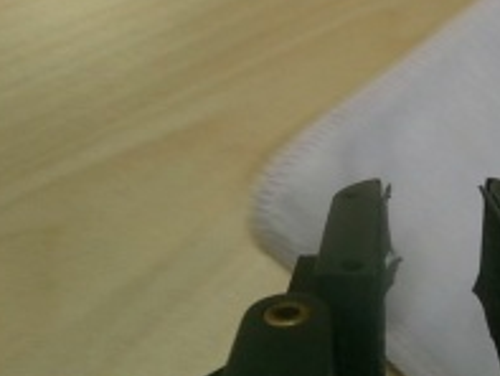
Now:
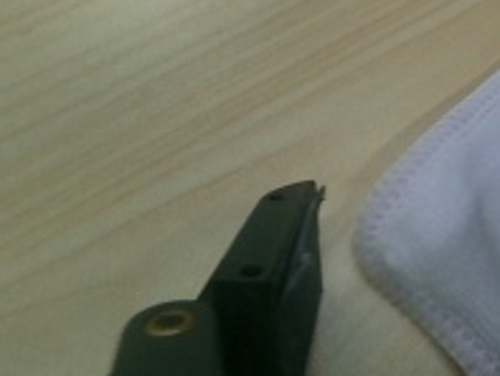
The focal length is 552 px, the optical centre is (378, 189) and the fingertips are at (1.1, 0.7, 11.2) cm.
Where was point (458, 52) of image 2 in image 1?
[344, 54]
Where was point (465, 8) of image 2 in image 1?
[352, 20]
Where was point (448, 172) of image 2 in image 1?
[329, 158]
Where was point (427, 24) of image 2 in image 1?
[319, 31]
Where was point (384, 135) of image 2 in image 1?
[277, 120]
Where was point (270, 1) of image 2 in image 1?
[184, 8]
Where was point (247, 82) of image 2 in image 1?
[161, 73]
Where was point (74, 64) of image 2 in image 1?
[3, 54]
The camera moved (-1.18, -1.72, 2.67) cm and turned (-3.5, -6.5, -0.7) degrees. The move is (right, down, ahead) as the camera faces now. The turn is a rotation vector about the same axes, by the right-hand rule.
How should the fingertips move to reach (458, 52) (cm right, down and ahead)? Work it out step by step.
Same point in image 1: (344, 54)
Lens distortion: small
Without the rotation = (344, 54) rotated by (3.5, 6.5, 0.7) degrees = (409, 18)
Parallax in x = 409 - 458 = -49 px
Pixels from centre = 409 - 378 = 31 px
Depth = (focal length · move right - pixels from centre · move ahead) / parallax = (552 · (-1.18) - 31 · 2.67) / (-49) = (-651.36 - 82.77) / (-49) = -734.13 / (-49) = 15.0 cm
Right of the camera = (x - centre x) · depth / focal length = (458 - 378) · 15.0 / 552 = 2.2 cm
Down from the camera = (y - centre y) · depth / focal length = (52 - 189) · 15.0 / 552 = -3.7 cm
From the fingertips = (right, down, depth) - fingertips = (2.2, -3.7, 15.0) - (1.1, 0.7, 11.2) = (1.1, -4.4, 3.8) cm
Between the fingers? no
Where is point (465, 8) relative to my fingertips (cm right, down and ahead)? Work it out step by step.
Same point in image 1: (352, 20)
Lens distortion: small
Without the rotation = (352, 20) rotated by (3.5, 6.5, 0.7) degrees = (417, -18)
Parallax in x = 417 - 465 = -48 px
Pixels from centre = 417 - 378 = 39 px
Depth = (focal length · move right - pixels from centre · move ahead) / parallax = (552 · (-1.18) - 39 · 2.67) / (-48) = (-651.36 - 104.13) / (-48) = -755.49 / (-48) = 15.7 cm
Right of the camera = (x - centre x) · depth / focal length = (465 - 378) · 15.7 / 552 = 2.5 cm
Down from the camera = (y - centre y) · depth / focal length = (8 - 189) · 15.7 / 552 = -5.1 cm
From the fingertips = (right, down, depth) - fingertips = (2.5, -5.1, 15.7) - (1.1, 0.7, 11.2) = (1.4, -5.8, 4.5) cm
Between the fingers? no
